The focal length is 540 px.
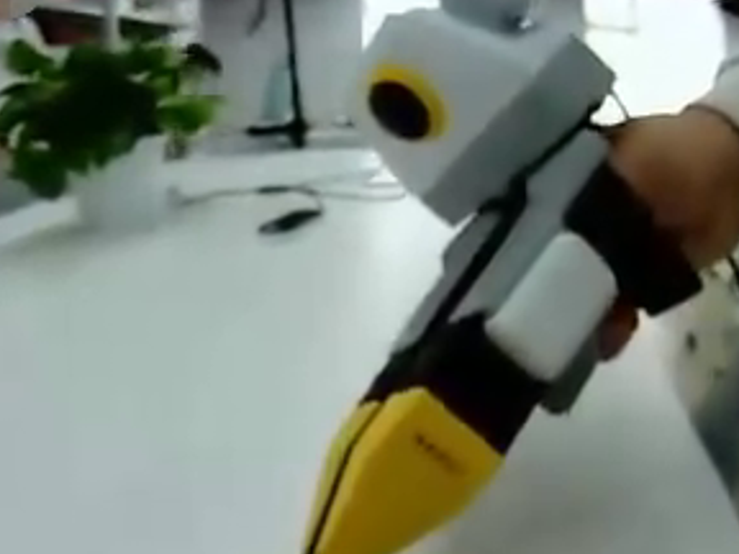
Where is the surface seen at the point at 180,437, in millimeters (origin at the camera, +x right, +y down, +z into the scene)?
(-86, 72, 231)

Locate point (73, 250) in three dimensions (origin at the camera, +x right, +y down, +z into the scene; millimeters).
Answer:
(-371, -49, 623)

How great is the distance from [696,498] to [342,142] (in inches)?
123.44

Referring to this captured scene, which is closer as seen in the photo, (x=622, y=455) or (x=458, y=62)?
(x=458, y=62)

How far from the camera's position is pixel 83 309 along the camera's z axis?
40.7 cm

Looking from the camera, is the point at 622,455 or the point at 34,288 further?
the point at 34,288

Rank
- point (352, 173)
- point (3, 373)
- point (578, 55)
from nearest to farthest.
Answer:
point (578, 55) → point (3, 373) → point (352, 173)

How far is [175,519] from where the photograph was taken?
178 millimetres

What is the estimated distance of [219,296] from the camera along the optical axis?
0.41 m

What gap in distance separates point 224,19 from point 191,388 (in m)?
5.29

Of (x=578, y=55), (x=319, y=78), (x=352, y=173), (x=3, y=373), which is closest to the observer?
(x=578, y=55)

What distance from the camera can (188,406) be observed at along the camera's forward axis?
256 millimetres

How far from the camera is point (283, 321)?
0.36 metres

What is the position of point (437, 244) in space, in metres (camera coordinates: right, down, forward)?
(0.070, -0.034, 0.559)

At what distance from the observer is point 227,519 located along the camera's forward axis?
17.9 cm

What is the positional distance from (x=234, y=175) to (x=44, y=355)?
93.9 centimetres

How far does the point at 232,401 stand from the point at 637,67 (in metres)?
5.49

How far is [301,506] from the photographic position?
188mm

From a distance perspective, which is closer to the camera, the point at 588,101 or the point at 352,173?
the point at 588,101

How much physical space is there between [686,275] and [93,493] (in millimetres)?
247

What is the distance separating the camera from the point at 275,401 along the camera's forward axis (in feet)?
0.86

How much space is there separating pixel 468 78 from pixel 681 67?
565.9 centimetres

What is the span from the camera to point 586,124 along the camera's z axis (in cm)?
15.7
